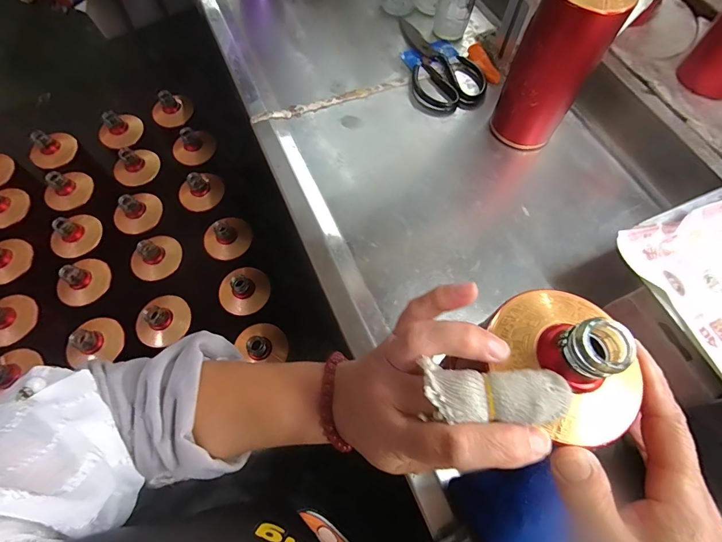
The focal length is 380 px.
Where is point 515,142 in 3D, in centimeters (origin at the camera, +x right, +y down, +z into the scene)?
(20.5, -17.1, 50.2)

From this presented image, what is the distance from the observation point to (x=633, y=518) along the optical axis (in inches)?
7.17

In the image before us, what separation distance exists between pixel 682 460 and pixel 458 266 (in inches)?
10.35

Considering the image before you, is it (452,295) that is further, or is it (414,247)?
(414,247)

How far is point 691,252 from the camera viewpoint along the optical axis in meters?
0.371

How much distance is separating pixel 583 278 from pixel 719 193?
0.155 m

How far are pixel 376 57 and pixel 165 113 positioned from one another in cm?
42.9

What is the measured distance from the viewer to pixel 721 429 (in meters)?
0.297

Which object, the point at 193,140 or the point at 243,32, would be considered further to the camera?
the point at 193,140

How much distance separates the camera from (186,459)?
0.824 feet

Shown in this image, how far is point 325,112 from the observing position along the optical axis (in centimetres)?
50.8

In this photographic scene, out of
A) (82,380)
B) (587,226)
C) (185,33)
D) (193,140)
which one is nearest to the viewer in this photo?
(82,380)

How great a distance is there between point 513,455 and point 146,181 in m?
0.733

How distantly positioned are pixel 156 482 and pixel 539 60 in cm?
53.3

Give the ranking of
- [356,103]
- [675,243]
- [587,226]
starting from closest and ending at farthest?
1. [675,243]
2. [587,226]
3. [356,103]

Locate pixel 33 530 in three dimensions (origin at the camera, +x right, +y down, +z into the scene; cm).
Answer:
(-15.3, 12.1, 17.6)

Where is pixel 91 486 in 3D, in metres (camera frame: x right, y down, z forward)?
(-0.149, 0.119, 0.209)

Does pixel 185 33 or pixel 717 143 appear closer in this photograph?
pixel 717 143

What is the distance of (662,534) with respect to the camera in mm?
171

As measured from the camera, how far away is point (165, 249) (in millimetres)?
613

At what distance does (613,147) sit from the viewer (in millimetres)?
546

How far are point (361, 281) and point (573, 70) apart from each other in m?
0.324

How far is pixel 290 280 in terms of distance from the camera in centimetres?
76.0
